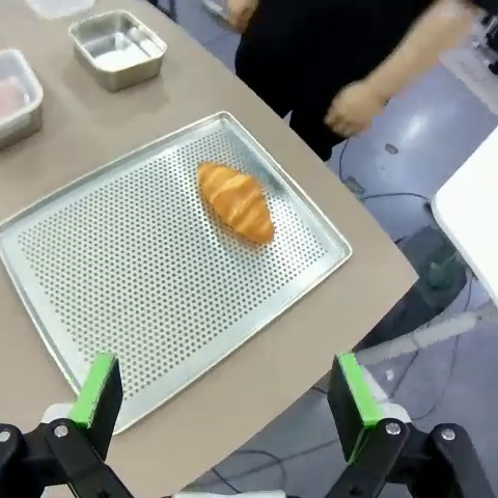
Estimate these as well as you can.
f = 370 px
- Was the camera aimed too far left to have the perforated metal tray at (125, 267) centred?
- no
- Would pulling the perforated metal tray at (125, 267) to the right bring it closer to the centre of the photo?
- yes
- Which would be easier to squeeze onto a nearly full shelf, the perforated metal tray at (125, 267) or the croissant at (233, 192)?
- the croissant
